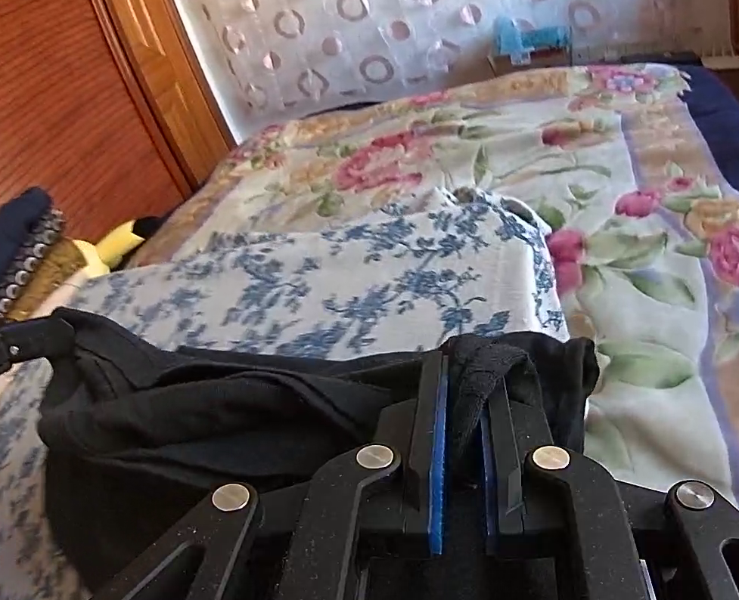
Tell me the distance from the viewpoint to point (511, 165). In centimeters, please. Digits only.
78.9

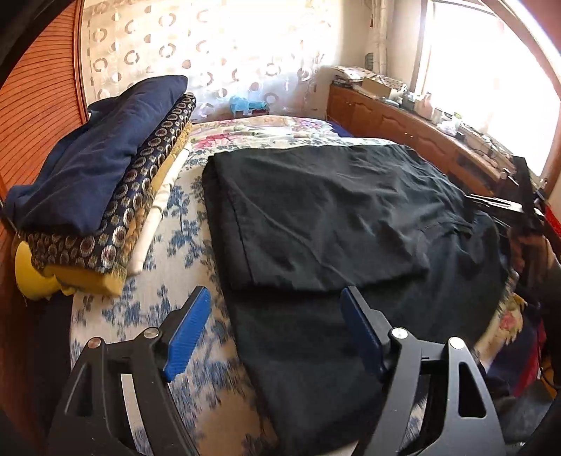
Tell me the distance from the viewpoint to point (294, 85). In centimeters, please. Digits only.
166.2

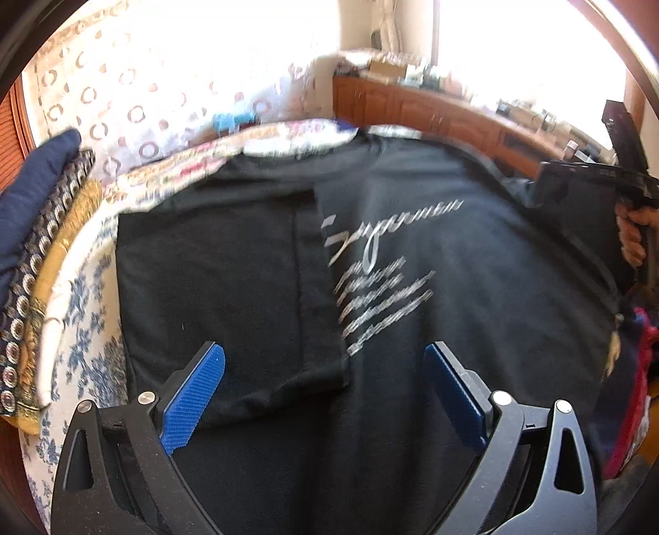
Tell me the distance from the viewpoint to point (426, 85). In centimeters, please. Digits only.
122.1

